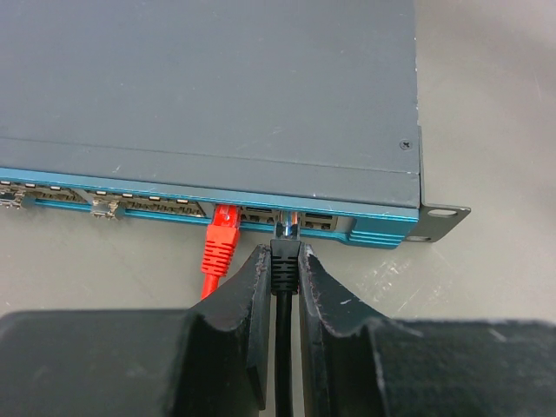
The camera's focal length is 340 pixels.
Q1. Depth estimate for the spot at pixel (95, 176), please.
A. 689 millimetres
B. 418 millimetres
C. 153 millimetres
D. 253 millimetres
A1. C

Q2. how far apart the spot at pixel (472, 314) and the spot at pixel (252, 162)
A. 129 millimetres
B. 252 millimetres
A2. A

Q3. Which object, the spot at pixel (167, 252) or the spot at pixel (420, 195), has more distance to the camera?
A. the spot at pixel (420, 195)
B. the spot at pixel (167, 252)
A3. B

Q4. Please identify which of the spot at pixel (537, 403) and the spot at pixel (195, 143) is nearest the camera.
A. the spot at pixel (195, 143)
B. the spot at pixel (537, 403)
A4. B

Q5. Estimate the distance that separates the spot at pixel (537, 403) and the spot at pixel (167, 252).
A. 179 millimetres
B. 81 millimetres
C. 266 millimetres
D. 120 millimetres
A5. A

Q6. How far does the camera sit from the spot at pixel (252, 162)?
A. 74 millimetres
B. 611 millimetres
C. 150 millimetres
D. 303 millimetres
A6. C

